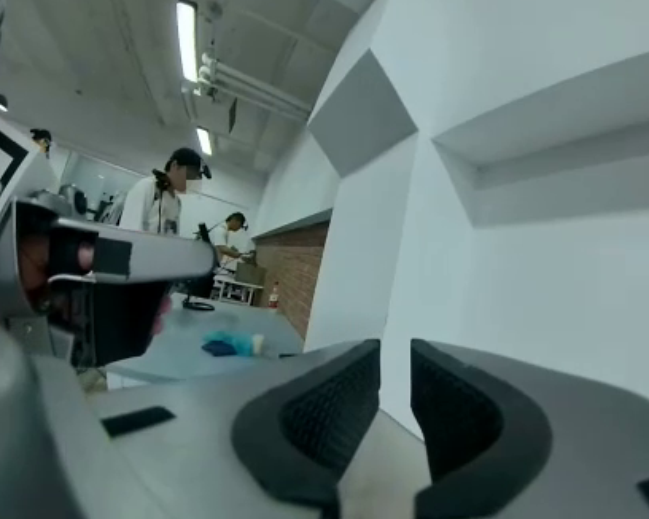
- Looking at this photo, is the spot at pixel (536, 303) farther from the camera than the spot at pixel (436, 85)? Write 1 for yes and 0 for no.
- 0
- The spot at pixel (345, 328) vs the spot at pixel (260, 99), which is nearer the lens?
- the spot at pixel (345, 328)
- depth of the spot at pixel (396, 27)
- ~36.6 centimetres
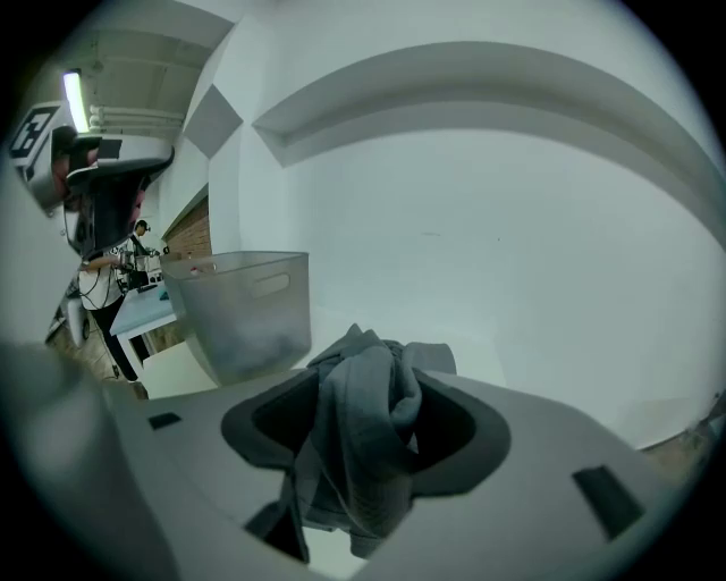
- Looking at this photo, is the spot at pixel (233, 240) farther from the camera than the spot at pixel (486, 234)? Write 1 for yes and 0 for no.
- 1
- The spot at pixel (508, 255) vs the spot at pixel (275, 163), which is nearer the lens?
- the spot at pixel (508, 255)
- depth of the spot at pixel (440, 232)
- ~39.9 centimetres
